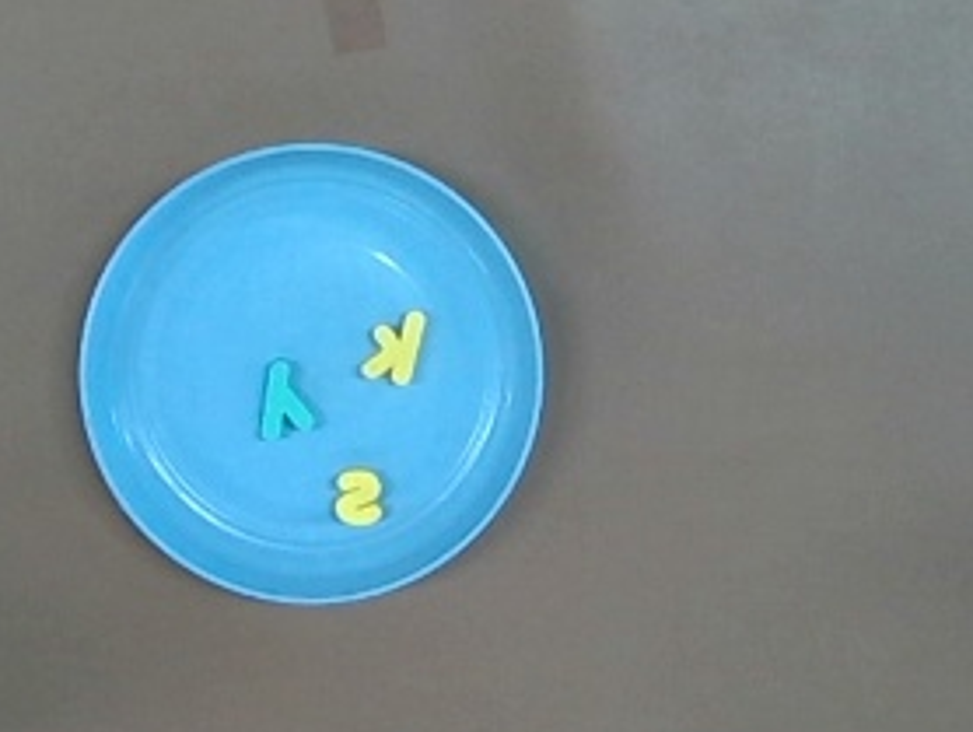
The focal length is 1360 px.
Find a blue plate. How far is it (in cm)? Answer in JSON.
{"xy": [306, 481], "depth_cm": 60.3}
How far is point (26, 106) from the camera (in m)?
0.594
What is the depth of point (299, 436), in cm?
60.2
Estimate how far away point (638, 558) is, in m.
0.614
